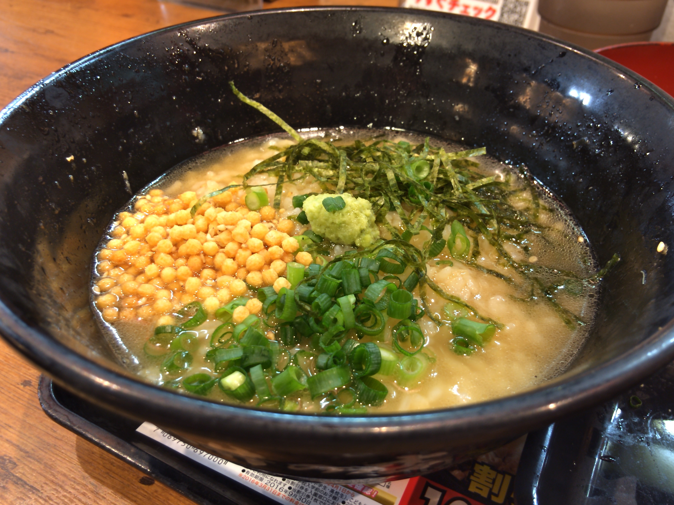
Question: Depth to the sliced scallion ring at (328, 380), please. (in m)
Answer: about 0.136 metres

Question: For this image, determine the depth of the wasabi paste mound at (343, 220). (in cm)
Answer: about 16.9 centimetres

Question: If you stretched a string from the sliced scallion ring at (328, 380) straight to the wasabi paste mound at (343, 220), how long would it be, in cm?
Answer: about 5.0 centimetres

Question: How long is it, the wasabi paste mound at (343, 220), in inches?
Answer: about 0.9 inches

